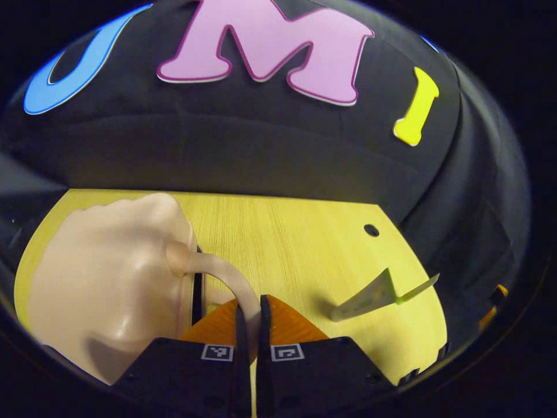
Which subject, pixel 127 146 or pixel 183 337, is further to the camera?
pixel 127 146

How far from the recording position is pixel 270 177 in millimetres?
444

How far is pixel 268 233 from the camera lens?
399 mm

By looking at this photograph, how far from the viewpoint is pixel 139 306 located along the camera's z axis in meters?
0.075

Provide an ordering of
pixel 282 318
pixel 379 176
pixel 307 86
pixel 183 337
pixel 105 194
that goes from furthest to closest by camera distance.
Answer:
1. pixel 379 176
2. pixel 105 194
3. pixel 307 86
4. pixel 282 318
5. pixel 183 337

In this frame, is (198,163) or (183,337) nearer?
(183,337)

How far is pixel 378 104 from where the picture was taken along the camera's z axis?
0.318 m

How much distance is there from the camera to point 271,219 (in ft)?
1.416

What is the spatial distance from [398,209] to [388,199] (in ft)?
0.407

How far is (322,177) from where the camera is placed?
1.549 feet

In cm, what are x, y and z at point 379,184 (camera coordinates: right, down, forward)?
(34.3, -9.3, 55.5)

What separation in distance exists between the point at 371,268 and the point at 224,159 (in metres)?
0.451

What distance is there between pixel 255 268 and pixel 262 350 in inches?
10.54

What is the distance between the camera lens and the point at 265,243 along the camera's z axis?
14.73 inches

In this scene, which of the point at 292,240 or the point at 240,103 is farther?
the point at 292,240

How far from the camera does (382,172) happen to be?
510 mm

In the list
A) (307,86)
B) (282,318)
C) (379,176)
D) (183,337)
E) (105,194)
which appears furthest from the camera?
(379,176)

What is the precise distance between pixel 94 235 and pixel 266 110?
13.49 inches

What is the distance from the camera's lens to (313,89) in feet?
0.910

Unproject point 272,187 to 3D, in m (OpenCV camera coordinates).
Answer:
(-0.013, -0.063, 0.468)

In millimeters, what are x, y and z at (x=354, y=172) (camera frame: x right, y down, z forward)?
(219, -116, 488)

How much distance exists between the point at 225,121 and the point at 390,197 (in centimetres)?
63.6

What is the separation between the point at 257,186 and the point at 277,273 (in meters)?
0.244
